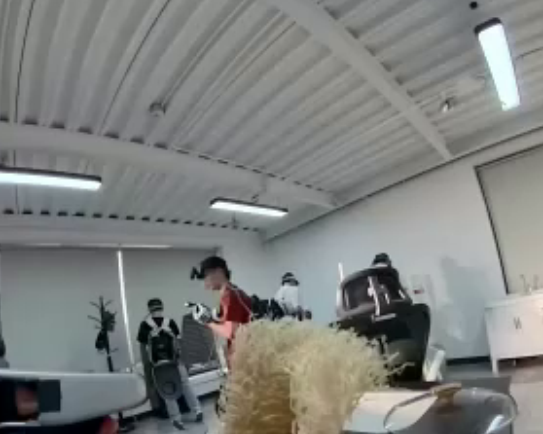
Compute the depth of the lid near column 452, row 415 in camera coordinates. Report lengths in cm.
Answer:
roughly 45.9 cm
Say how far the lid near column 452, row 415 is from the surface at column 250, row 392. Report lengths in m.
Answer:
roughly 0.643 m
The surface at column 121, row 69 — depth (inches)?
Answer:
roughly 79.8 in
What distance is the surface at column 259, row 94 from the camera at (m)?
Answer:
roughly 2.510 m
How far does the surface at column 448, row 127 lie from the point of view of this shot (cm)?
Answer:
roughly 309.6 cm
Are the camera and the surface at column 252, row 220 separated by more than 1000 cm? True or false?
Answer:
false
